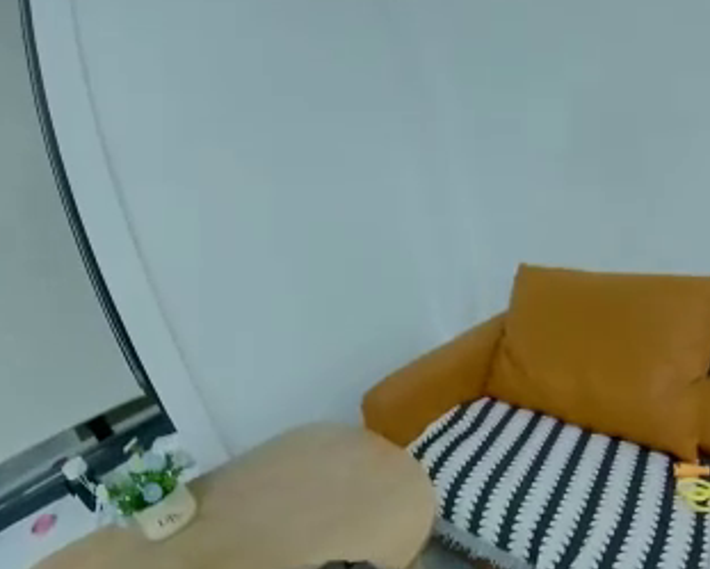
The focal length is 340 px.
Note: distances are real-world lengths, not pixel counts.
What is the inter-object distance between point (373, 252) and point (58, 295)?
895 millimetres

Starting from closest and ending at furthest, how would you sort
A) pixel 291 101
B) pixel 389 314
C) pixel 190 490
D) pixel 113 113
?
pixel 190 490, pixel 113 113, pixel 291 101, pixel 389 314

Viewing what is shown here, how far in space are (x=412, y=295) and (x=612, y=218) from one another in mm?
653

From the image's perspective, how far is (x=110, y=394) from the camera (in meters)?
0.79

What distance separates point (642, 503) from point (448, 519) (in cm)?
37.2

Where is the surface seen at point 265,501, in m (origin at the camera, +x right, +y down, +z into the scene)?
(-0.177, 0.410, 0.560)

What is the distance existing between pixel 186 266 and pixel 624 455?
3.516ft

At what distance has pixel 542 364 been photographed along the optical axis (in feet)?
2.49

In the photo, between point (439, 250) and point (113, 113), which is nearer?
point (113, 113)

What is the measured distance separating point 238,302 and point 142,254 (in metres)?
0.26

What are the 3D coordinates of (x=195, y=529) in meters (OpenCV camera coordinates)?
(-0.319, 0.454, 0.511)

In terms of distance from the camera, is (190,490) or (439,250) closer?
(190,490)

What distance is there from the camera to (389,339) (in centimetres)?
115.3

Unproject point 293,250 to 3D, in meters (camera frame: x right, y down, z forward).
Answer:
(-0.167, -0.097, 0.965)

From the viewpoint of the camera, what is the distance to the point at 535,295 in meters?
0.86

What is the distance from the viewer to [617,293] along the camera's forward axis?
0.69 metres

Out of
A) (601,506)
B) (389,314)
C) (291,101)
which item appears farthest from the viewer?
(389,314)

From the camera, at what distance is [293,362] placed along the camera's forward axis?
96.7 centimetres

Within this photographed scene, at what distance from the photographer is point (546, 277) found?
86.1cm

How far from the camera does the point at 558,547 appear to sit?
0.40 metres

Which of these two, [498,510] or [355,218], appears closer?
[498,510]

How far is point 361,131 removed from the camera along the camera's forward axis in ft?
3.52

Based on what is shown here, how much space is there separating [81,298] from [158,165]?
0.38 meters
